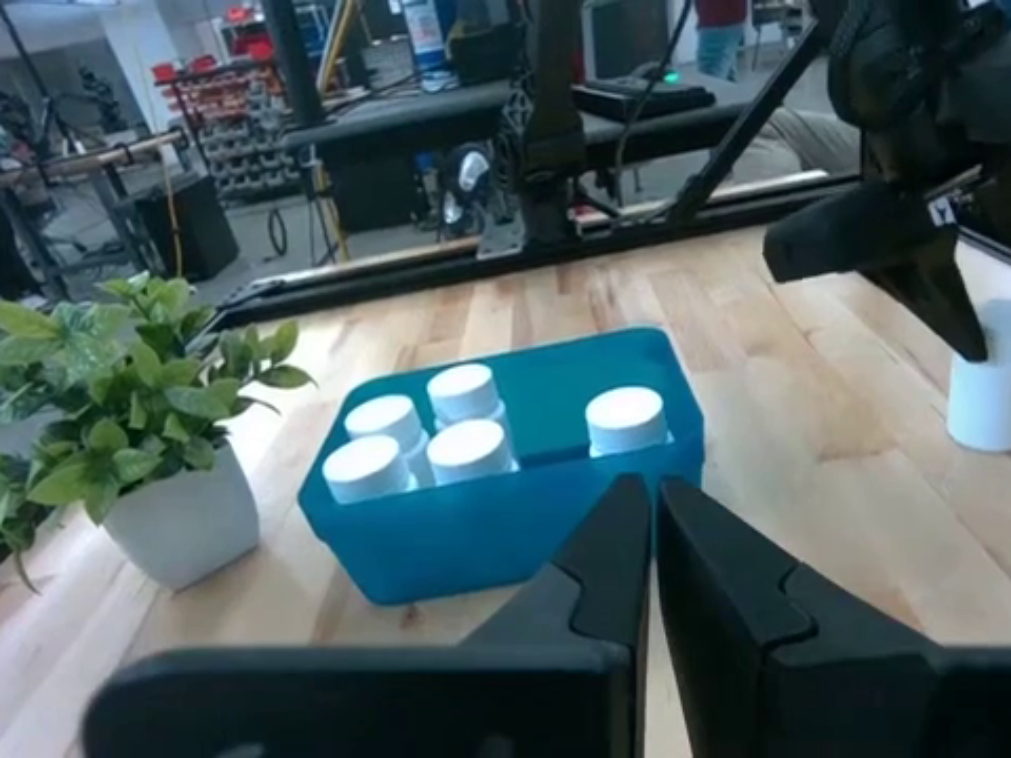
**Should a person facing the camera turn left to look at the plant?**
No.

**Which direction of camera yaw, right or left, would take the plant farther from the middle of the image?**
Right.

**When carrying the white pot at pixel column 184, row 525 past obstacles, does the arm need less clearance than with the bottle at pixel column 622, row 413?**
No.

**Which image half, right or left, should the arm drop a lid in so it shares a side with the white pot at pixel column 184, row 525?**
Left.

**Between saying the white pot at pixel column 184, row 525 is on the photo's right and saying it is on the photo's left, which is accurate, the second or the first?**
The second.

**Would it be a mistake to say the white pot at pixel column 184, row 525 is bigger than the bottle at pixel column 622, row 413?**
No.

